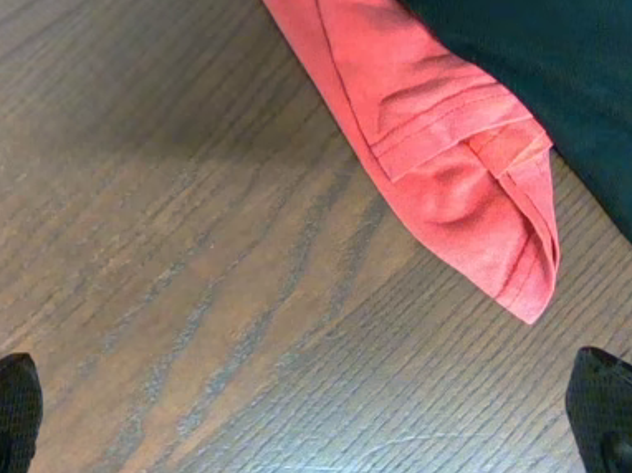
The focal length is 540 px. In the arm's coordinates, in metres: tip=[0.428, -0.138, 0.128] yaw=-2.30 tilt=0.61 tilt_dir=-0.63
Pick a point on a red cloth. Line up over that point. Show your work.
Red cloth: pixel (439, 152)
Spot straight below the gripper: (323, 337)
Error right in the image ≈ 0.048 m
Error up in the image ≈ 0.074 m
Image right, in the arm's axes = (cos(yaw), sin(yaw)) = (cos(-2.30), sin(-2.30)) = (-0.666, -0.746)
Image up, in the arm's axes = (-sin(yaw), cos(yaw)) = (0.746, -0.666)
Move = error right × image right + error up × image up = 0.048 × (-0.666, -0.746) + 0.074 × (0.746, -0.666) = (0.023, -0.085) m
Target = tip + move = (0.428, -0.138) + (0.023, -0.085) = (0.451, -0.223) m
Distance to move = √(0.023² + (-0.085)²) = 0.088 m
Lined up already (within 0.02 m)? 0.088 ≥ 0.02, so no
